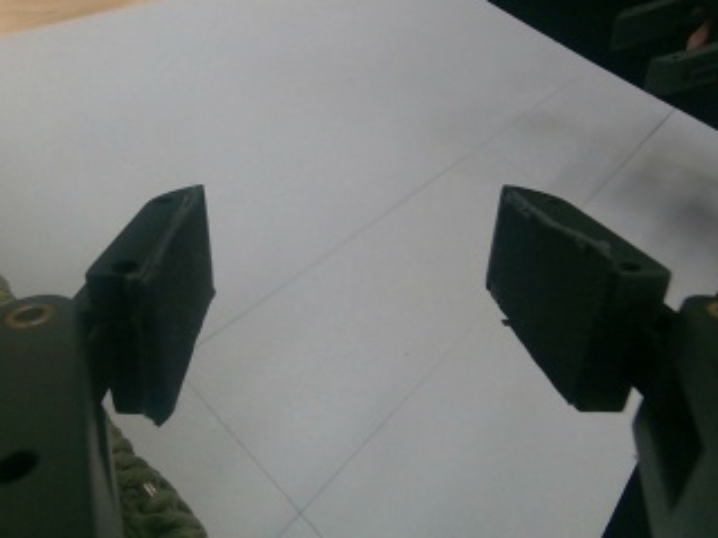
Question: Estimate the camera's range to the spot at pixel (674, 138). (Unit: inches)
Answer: 19.5 inches.

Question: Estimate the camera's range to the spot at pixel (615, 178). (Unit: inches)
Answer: 17.1 inches.

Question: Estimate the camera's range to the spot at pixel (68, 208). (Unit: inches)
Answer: 10.7 inches.

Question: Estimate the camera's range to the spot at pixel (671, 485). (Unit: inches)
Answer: 2.8 inches.

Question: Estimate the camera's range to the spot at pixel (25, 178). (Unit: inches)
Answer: 10.8 inches.

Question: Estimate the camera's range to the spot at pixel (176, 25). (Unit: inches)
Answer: 16.1 inches.

